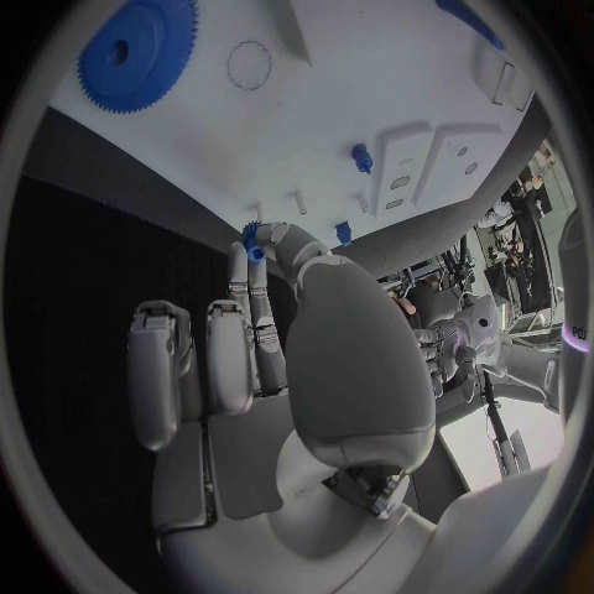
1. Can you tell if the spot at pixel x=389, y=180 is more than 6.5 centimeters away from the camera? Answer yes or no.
yes
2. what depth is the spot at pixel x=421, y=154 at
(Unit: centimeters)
10.9 centimeters, roughly.
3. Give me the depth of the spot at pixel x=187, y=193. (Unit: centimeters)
Looks like 11.2 centimeters.
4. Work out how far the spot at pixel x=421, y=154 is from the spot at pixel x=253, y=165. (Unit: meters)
Best guess: 0.157 meters.
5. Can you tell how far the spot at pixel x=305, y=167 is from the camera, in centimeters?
Somewhere near 12.6 centimeters.
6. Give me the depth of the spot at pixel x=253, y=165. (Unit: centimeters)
About 11.2 centimeters from the camera.
